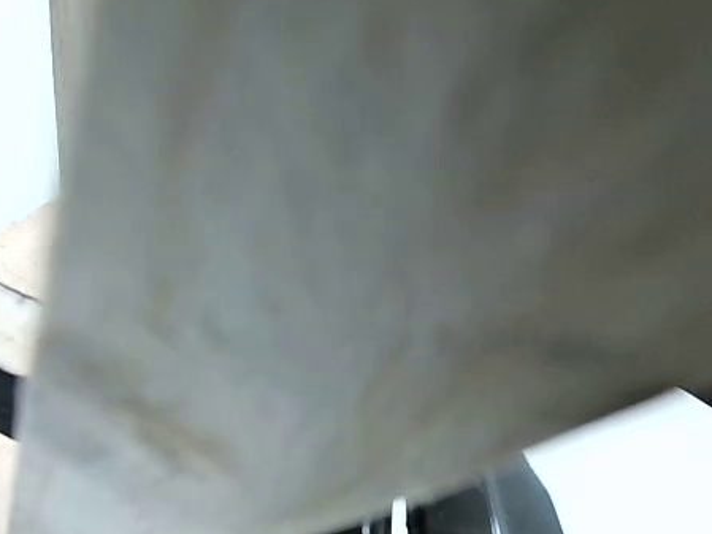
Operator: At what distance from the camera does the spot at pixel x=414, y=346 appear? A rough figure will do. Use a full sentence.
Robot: Judging by eye, the spot at pixel x=414, y=346 is 4 cm from the camera.
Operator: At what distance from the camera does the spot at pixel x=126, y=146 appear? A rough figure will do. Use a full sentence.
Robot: Judging by eye, the spot at pixel x=126, y=146 is 4 cm from the camera.
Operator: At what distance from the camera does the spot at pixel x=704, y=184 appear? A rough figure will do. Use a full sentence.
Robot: Judging by eye, the spot at pixel x=704, y=184 is 3 cm from the camera.
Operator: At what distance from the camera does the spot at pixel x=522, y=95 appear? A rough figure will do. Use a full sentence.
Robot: Judging by eye, the spot at pixel x=522, y=95 is 3 cm from the camera.
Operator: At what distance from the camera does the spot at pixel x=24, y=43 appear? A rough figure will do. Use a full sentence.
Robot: Judging by eye, the spot at pixel x=24, y=43 is 39 cm from the camera.
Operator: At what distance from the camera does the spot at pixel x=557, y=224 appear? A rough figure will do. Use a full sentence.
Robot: Judging by eye, the spot at pixel x=557, y=224 is 4 cm from the camera.
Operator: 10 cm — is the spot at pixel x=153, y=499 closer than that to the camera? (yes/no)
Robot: Yes
